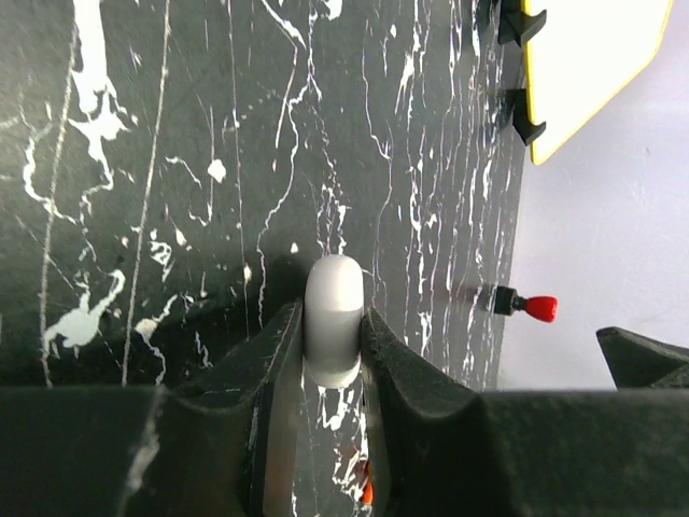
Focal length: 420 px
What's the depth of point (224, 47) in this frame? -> 12.1 centimeters
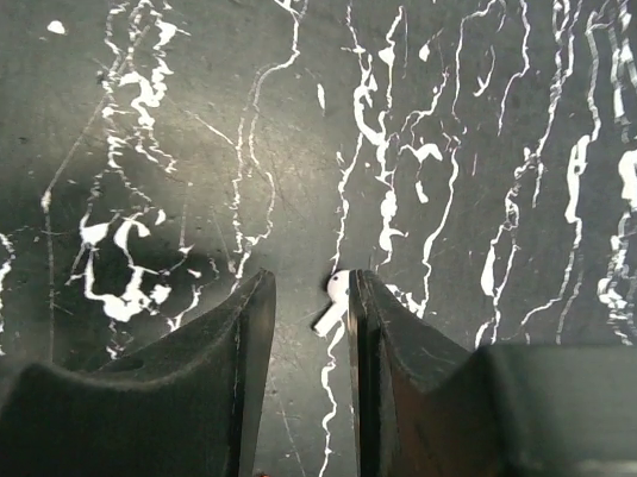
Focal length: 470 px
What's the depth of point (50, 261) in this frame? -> 17.4 centimeters
